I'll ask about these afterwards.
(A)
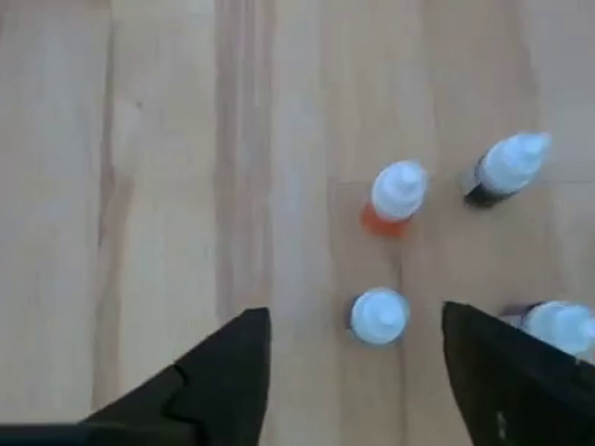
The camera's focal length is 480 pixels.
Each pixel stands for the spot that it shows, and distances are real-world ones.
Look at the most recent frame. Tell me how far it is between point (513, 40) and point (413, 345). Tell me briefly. roughly 14.4 centimeters
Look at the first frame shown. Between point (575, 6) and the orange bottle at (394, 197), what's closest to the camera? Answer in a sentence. The orange bottle at (394, 197) is closer to the camera.
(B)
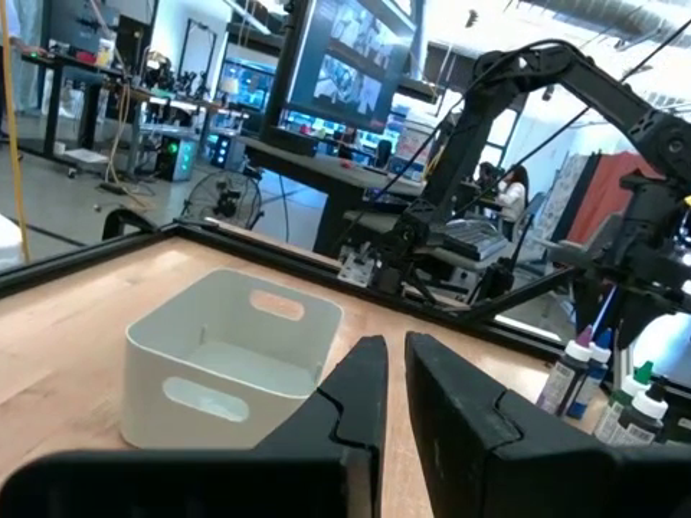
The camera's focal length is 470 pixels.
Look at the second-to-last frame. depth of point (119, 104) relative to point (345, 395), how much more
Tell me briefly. By about 2.8 centimeters.
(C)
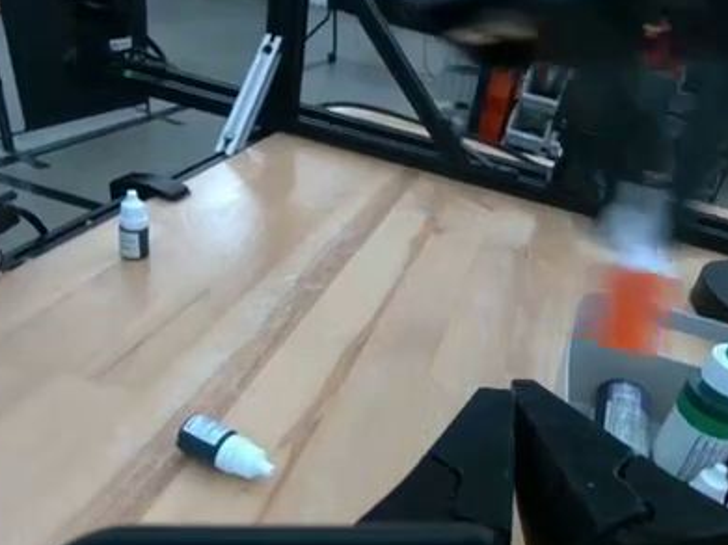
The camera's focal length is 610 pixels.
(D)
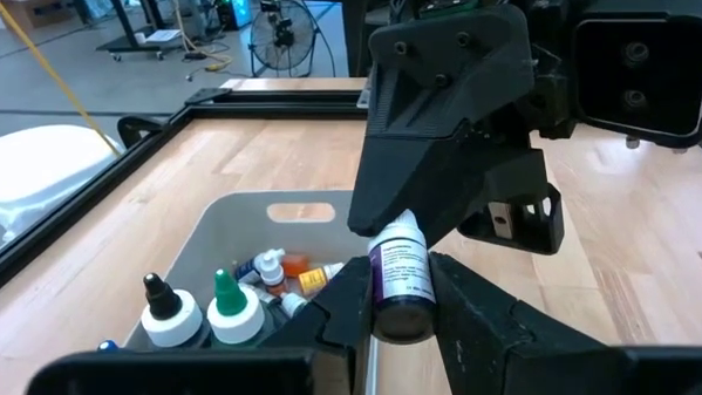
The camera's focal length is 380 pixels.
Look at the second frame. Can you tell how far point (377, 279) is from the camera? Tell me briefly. 78.2 centimeters, roughly.
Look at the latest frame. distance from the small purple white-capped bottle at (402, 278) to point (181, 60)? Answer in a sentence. I'd say 447.6 centimeters.
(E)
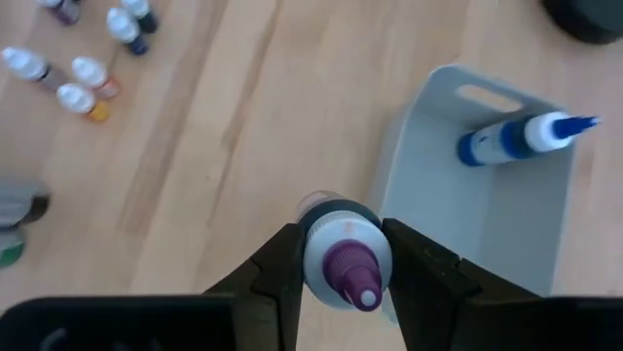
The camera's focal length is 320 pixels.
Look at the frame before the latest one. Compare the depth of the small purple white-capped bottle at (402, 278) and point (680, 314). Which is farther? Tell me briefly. Point (680, 314), I'd say.
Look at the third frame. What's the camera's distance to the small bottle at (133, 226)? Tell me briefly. Around 44.5 centimeters.
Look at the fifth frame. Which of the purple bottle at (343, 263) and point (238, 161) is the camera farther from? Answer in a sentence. Point (238, 161) is further.
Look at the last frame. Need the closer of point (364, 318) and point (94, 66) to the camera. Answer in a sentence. Point (94, 66) sits closer.
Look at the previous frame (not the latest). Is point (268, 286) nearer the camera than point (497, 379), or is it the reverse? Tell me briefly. Point (497, 379), it seems.
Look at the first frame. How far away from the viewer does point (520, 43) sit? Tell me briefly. Around 21.4 centimeters.
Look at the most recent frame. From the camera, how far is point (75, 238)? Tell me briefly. 24.8 centimeters, roughly.
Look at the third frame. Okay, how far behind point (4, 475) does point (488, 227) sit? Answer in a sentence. It's 31.1 centimeters farther away.
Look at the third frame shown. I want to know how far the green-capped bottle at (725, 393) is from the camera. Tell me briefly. 26.0 centimeters from the camera.
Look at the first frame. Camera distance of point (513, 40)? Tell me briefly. Close to 21.4 centimeters.
